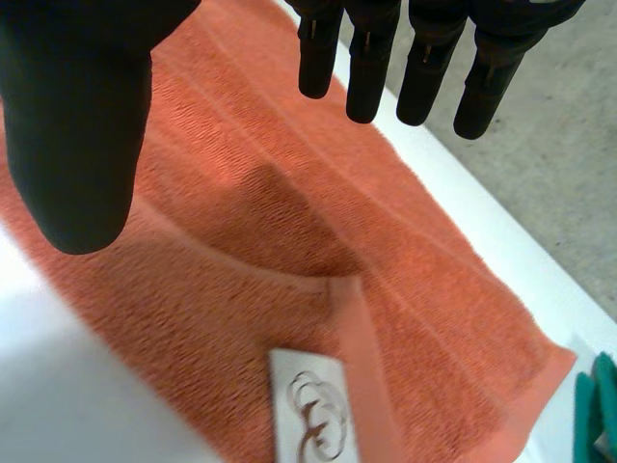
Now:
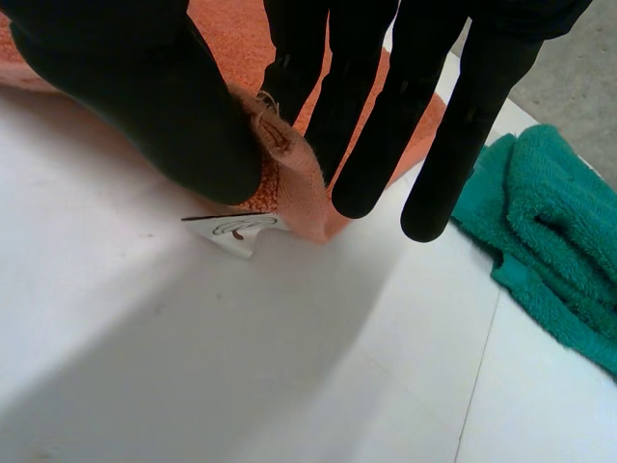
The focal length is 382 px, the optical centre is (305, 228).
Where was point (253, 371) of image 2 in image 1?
out of view
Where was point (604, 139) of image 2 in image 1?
out of view
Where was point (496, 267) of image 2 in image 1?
out of view
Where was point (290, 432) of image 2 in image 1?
out of view
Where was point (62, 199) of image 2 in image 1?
out of view
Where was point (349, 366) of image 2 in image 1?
out of view
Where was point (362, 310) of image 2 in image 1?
out of view
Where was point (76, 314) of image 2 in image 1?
out of view
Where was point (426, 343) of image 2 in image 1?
out of view
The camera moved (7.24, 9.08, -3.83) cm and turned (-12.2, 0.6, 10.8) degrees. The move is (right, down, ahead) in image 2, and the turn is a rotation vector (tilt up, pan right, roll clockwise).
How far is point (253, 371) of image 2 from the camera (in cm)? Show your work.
In image 1: out of view, so can't triangulate
Depth by eye: about 14.6 cm
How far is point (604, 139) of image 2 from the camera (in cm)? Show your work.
In image 1: out of view, so can't triangulate
Depth by eye: about 47.6 cm
